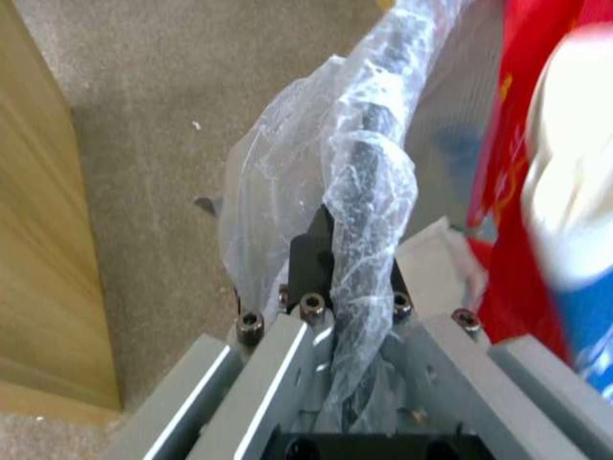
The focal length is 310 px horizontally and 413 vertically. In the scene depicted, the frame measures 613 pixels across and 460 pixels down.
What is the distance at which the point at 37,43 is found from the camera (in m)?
0.527

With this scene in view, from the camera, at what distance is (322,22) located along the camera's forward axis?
2.130ft

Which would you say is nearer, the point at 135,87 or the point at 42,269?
the point at 42,269

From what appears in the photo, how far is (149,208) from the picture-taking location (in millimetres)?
460

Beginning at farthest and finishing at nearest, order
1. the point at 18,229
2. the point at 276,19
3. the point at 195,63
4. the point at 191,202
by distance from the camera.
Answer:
the point at 276,19, the point at 195,63, the point at 191,202, the point at 18,229

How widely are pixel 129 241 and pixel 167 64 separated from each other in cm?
25.9

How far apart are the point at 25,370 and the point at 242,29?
54.0cm

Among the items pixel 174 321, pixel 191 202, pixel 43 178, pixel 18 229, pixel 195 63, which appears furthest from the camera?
pixel 195 63

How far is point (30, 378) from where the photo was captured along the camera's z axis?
9.08 inches

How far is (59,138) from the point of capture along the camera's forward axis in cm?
40.6

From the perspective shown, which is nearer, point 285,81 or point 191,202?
point 191,202

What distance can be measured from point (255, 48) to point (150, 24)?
198 mm

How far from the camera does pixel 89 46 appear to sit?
540 millimetres

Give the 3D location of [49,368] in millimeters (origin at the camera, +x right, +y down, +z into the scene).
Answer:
(-213, 85, 255)

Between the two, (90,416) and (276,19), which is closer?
(90,416)

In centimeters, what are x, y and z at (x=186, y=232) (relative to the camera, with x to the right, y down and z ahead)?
(-17.5, 0.0, 45.7)

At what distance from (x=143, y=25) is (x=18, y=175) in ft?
1.264

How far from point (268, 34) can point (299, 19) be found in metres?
0.077

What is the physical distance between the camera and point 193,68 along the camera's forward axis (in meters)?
0.555

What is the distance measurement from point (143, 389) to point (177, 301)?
9.0cm

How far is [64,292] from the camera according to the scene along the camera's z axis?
311 millimetres

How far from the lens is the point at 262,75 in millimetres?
572

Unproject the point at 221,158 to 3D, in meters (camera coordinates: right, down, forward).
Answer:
(-0.135, -0.090, 0.503)
